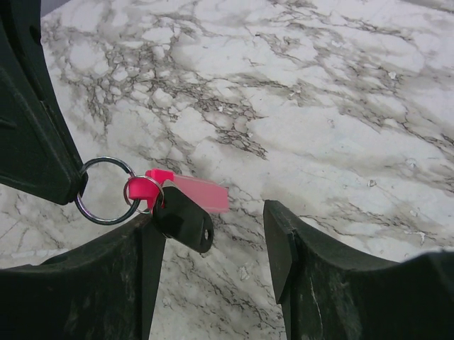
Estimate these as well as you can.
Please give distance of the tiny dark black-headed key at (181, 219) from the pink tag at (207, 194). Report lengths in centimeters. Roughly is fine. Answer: 4 centimeters
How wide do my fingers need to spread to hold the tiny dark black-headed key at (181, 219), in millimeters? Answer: 19 millimeters
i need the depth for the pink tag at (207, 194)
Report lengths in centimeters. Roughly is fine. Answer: 17 centimeters
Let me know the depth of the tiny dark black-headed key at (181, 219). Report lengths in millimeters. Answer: 131 millimeters
